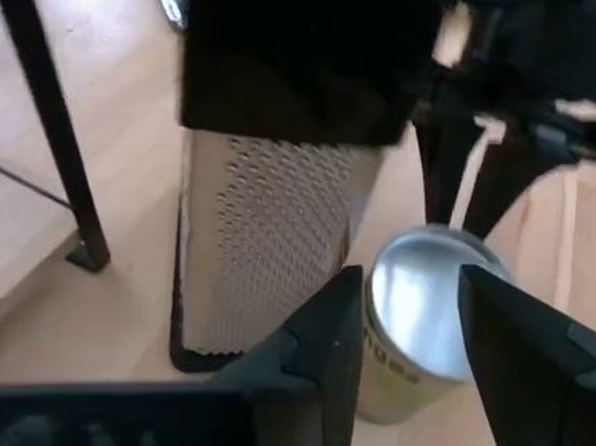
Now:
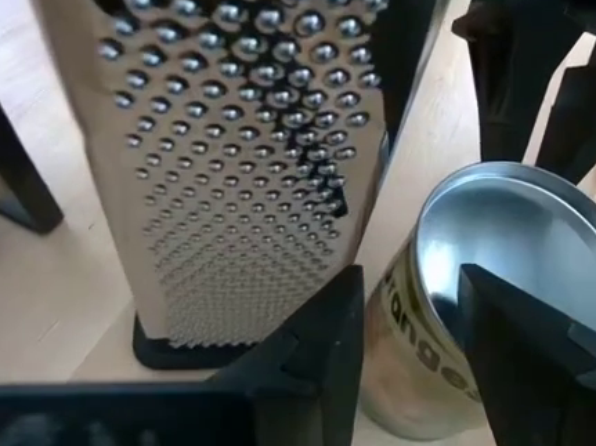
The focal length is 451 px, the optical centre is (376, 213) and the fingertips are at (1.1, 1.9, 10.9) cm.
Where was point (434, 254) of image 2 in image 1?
[386, 288]
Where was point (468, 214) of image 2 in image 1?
[408, 261]
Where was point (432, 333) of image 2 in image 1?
[382, 340]
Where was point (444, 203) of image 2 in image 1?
[392, 252]
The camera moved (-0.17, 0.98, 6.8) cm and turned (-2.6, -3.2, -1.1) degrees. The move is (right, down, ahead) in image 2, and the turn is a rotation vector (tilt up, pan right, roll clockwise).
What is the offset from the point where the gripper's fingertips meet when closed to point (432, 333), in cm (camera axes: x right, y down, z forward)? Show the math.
Match in image 1: (382, 340)
Lens distortion: small
With the camera's turn undone = (382, 340) rotated by (2.6, 3.2, 1.1) degrees = (405, 319)
Disparity in x = 405 - 432 = -27 px
Pixels from centre = 405 - 376 = 29 px
Depth = (focal length × move right - pixels from centre × move ahead) / disparity = (451 × (-0.17) - 29 × 6.8) / (-27) = (-76.67 - 197.2) / (-27) = -273.87 / (-27) = 10.1 cm
Right of the camera = (x - centre x) × depth / focal length = (432 - 376) × 10.1 / 451 = 1.3 cm
Down from the camera = (y - centre y) × depth / focal length = (333 - 213) × 10.1 / 451 = 2.7 cm
From the fingertips = (right, down, depth) - fingertips = (1.3, 2.7, 10.1) - (1.1, 1.9, 10.9) = (0.2, 0.8, -0.8) cm
Between the fingers? yes
